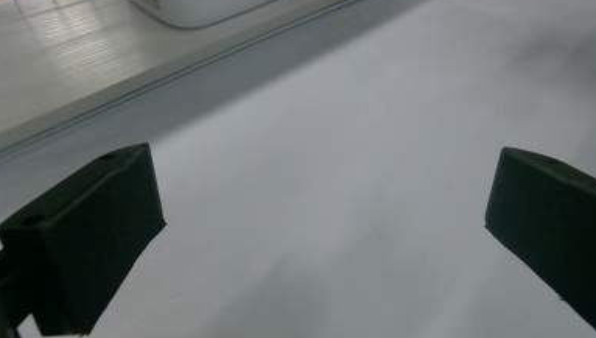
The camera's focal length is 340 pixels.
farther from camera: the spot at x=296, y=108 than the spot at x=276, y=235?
Yes.
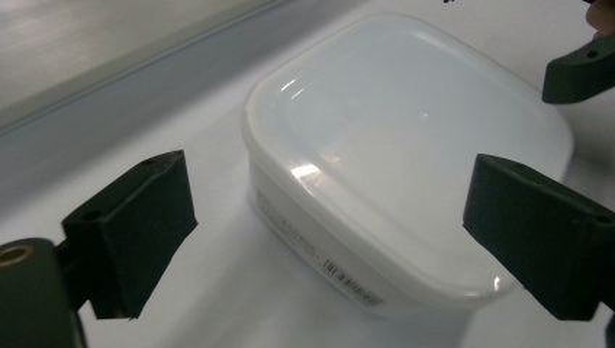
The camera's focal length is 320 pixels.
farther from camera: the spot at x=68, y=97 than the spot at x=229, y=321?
Yes.
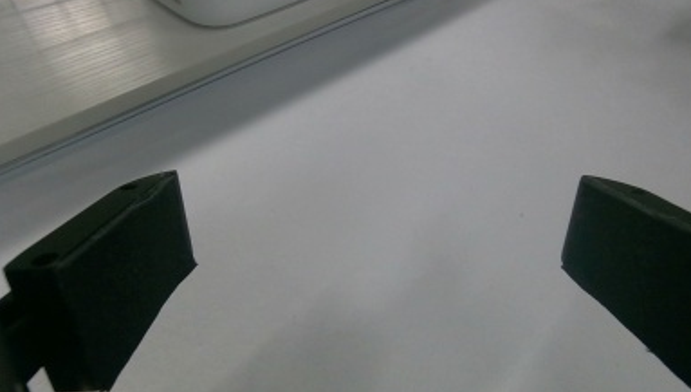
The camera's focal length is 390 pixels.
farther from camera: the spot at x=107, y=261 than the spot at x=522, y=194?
No.
